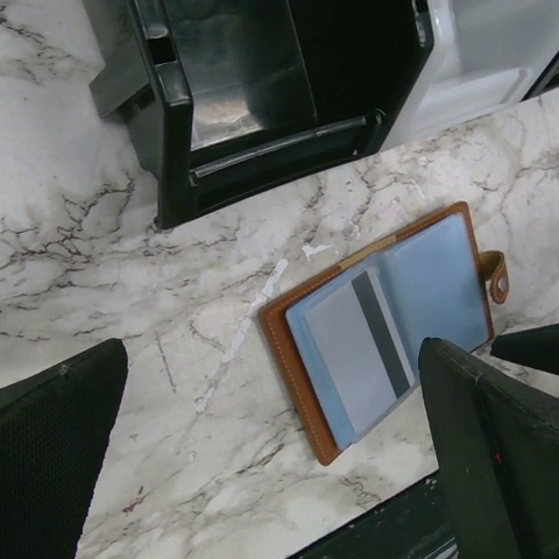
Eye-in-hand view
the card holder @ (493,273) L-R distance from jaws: right 14cm
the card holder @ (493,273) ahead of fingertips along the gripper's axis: 14cm
